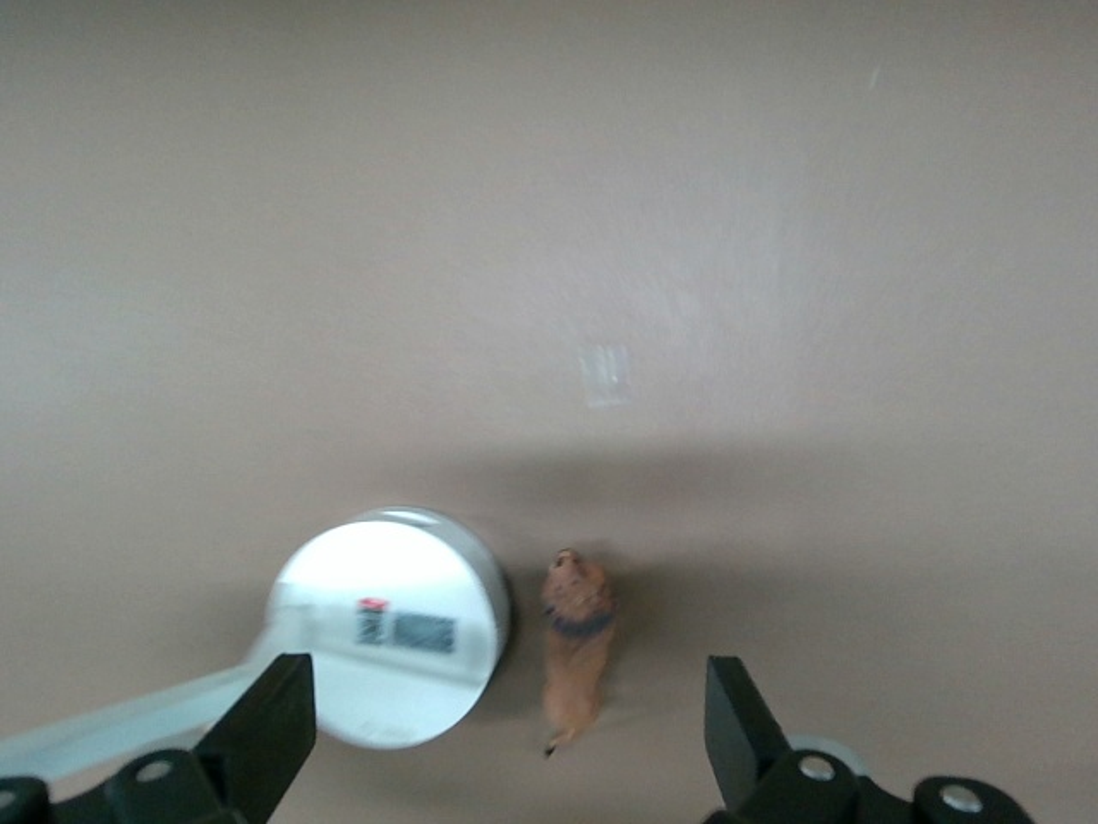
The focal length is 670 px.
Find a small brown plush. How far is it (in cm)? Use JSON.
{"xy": [577, 599], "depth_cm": 28.1}
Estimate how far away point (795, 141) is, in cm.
32.5
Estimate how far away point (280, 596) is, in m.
0.338
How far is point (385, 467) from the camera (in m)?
0.361
